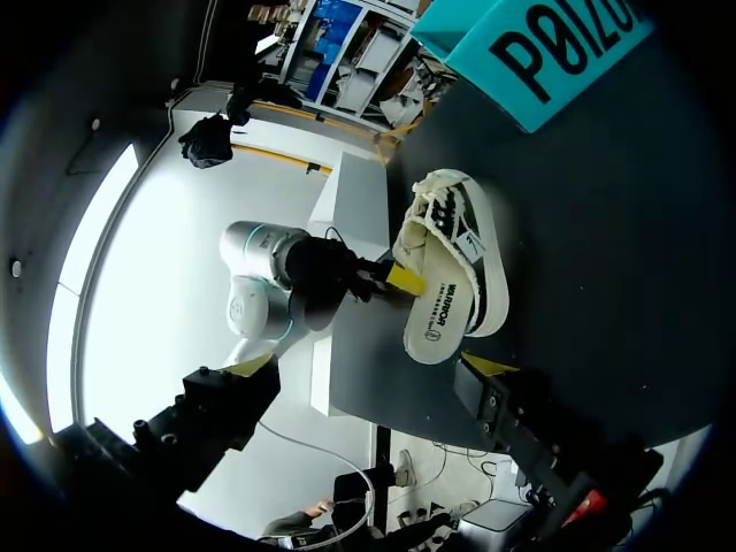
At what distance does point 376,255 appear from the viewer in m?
0.584

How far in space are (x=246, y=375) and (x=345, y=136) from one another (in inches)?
97.65

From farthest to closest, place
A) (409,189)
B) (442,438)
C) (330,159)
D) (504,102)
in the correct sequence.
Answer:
1. (330,159)
2. (409,189)
3. (442,438)
4. (504,102)

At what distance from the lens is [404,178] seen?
557 millimetres

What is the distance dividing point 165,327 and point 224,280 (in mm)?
578

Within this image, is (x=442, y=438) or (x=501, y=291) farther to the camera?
(x=442, y=438)

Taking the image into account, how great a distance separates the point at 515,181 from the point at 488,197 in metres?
0.052

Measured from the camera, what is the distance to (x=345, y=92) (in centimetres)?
177.7

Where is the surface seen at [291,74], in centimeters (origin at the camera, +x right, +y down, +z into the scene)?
(-81.7, -209.0, 179.2)

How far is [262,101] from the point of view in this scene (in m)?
1.597

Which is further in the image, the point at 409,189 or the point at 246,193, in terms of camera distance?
the point at 246,193

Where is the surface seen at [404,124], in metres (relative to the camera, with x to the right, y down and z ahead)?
(0.366, -1.572, 2.193)

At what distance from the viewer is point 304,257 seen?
0.307m

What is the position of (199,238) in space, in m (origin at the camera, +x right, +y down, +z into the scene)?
(-1.271, -0.262, 1.474)

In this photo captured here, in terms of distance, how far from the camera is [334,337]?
31.44 inches

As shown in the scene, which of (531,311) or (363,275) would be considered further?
(363,275)

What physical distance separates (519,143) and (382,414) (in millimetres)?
528

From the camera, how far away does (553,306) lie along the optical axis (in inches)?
7.46

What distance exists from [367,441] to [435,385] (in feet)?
5.514

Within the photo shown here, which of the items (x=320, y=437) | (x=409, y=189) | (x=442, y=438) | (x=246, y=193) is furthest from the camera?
(x=246, y=193)

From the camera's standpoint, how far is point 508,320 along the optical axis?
23.9 cm

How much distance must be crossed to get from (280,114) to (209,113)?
0.723 meters

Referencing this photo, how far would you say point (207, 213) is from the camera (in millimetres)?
1553
